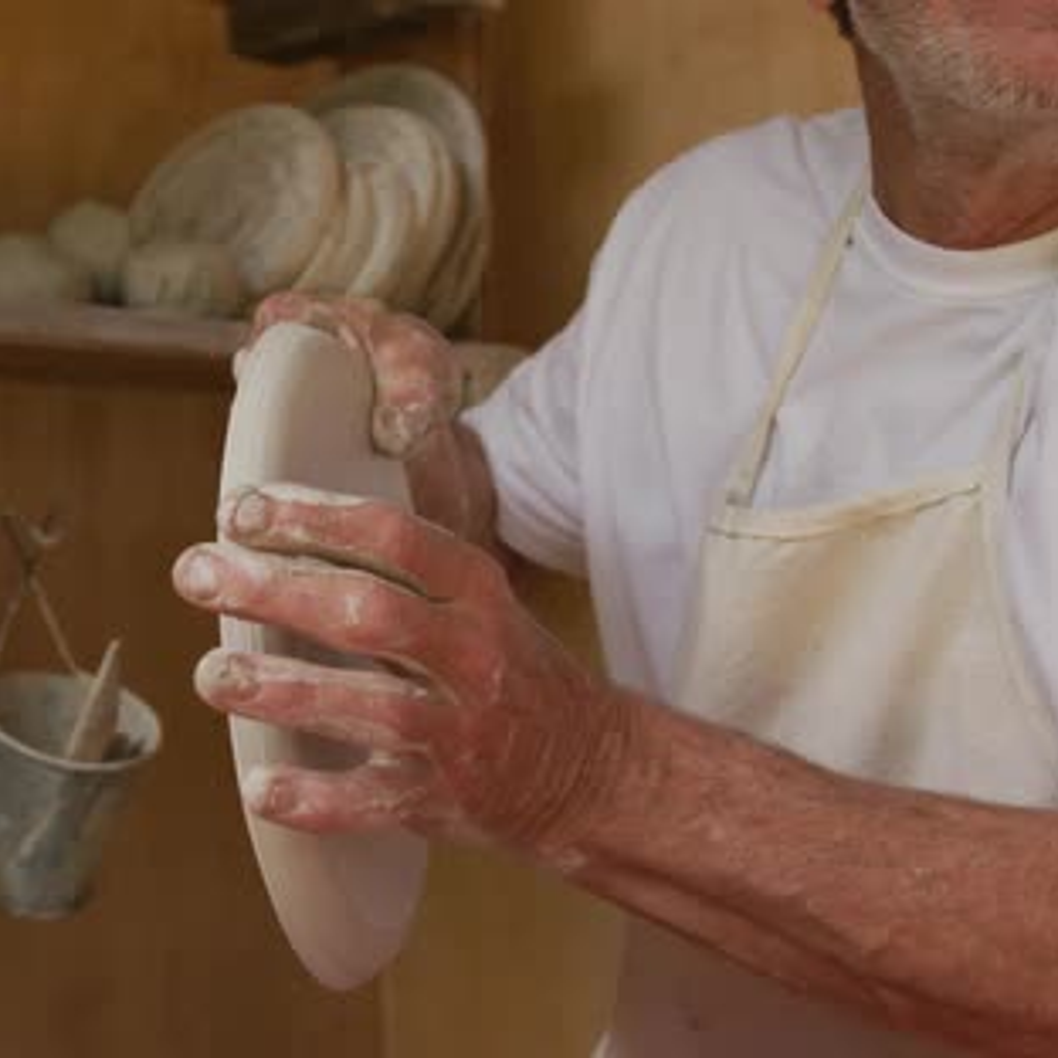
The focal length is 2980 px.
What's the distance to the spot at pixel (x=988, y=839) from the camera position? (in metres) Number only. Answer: 1.33
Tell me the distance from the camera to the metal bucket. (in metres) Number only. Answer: 1.88
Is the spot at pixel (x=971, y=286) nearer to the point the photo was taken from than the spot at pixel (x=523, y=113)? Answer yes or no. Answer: Yes.
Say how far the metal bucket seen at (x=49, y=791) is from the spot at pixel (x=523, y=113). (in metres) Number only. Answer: 0.72
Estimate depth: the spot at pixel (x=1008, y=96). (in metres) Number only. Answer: 1.46
